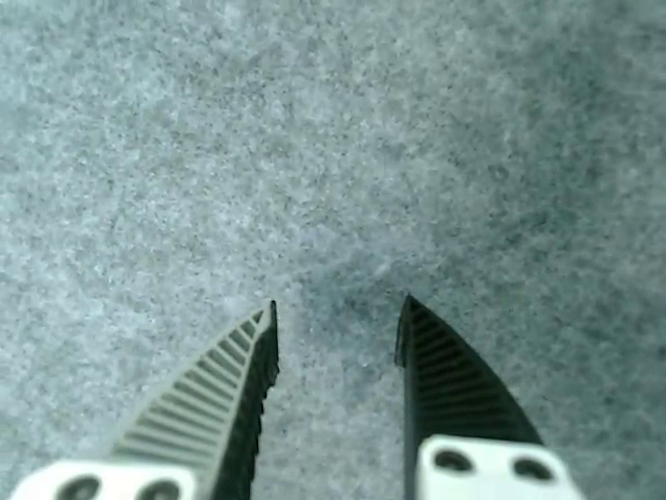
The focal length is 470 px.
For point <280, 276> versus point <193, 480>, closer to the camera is point <193, 480>.
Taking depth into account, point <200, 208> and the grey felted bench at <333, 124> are 4.3 centimetres apart.
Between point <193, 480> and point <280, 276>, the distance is 6.6 centimetres.
